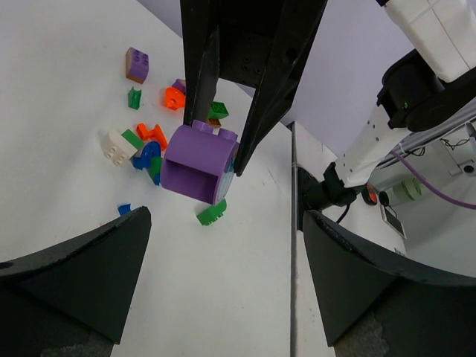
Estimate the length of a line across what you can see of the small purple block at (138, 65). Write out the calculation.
True size ~ 3.9 cm
Edge pixels: (126, 65), (149, 66)
Size in pixels = sqrt((149 - 126)**2 + (66 - 65)**2) = 23 px
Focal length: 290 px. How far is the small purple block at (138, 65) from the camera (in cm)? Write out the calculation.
Distance from the camera = focal length * true size / size in pixels = 290 * 3.9 / 23 = 49.2 cm
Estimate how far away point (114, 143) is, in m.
0.40
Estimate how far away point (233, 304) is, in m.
0.44
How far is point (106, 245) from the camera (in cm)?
10.3
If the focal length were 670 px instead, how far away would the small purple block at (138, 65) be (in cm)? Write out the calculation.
Distance from the camera = focal length * true size / size in pixels = 670 * 3.9 / 23 = 113.6 cm
